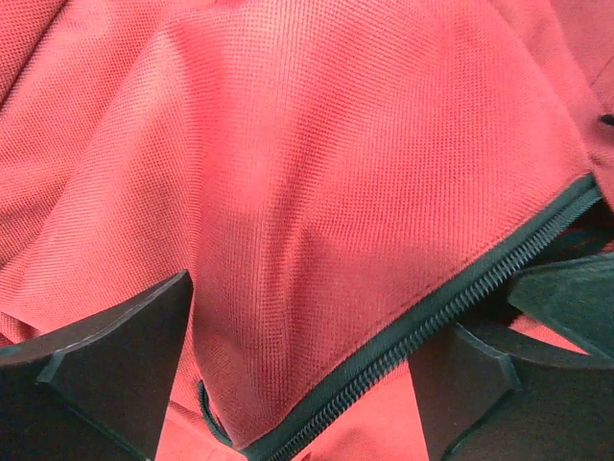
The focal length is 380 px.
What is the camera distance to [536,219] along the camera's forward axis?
9.9cm

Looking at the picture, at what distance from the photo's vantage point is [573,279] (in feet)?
0.37

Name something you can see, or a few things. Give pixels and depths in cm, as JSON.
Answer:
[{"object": "black zipper", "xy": [432, 311], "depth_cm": 9.5}]

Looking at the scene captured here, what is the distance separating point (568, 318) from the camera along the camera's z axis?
0.12 m

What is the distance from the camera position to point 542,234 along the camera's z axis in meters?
0.10

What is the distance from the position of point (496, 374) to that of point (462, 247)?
3.5 cm

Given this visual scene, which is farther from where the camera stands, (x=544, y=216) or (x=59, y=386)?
(x=544, y=216)

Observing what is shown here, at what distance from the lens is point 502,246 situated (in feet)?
0.32

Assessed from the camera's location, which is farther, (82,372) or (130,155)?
(130,155)

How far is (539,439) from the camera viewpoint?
6.1 cm

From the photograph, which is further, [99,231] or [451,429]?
[99,231]

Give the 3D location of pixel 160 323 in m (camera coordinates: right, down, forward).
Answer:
(-0.047, 0.028, 0.117)

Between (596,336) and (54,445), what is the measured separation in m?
0.14

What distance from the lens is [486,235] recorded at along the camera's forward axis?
0.10 metres

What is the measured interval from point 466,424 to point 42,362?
0.09 meters

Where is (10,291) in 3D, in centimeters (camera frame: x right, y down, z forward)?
(-13.1, 2.5, 16.2)

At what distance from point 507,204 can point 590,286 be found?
4.0 centimetres

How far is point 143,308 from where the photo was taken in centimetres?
10.6
